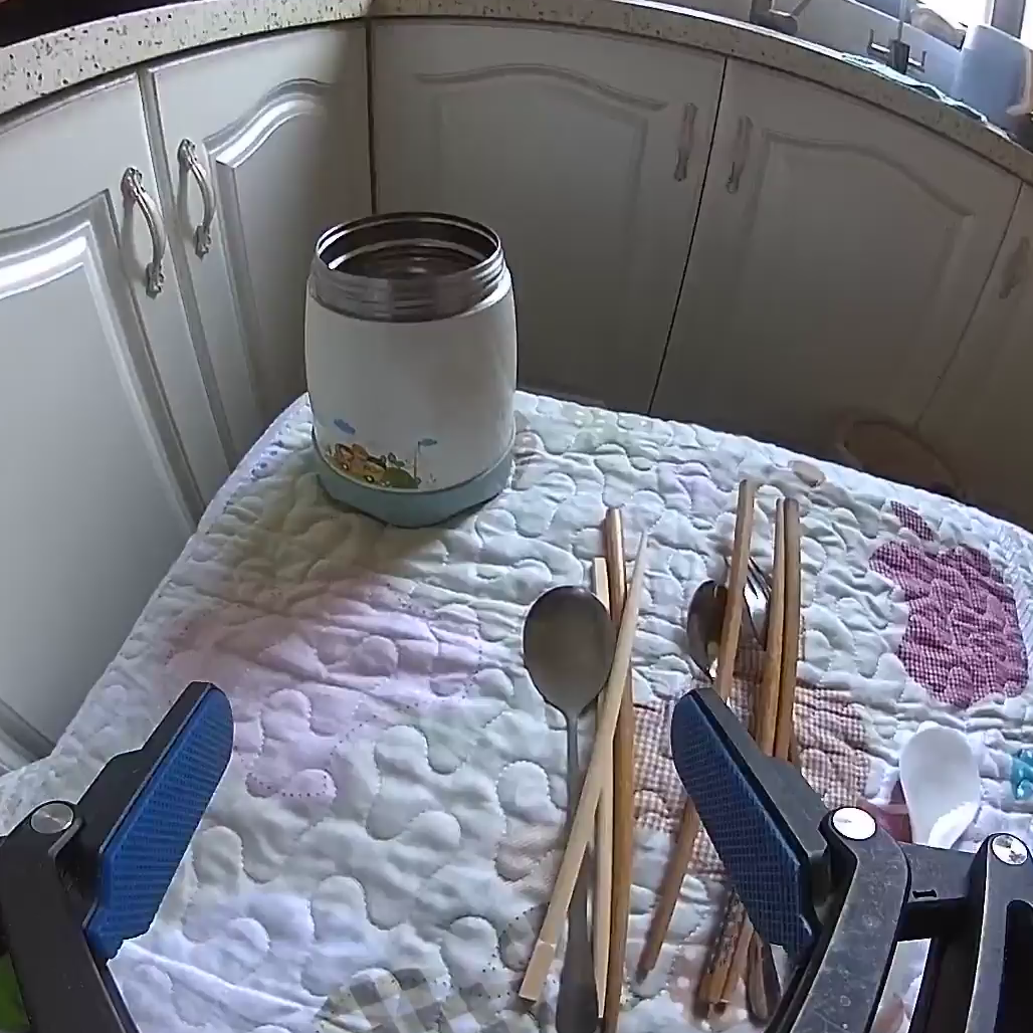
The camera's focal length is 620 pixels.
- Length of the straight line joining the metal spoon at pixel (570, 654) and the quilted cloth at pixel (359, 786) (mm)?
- Roughly 101 mm
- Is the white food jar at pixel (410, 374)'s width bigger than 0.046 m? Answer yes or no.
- Yes
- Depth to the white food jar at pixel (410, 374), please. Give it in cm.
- Roughly 24.6 cm
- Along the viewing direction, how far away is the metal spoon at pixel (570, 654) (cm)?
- Roughly 25.2 cm
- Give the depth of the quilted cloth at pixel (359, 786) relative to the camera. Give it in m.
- Roughly 0.220 m
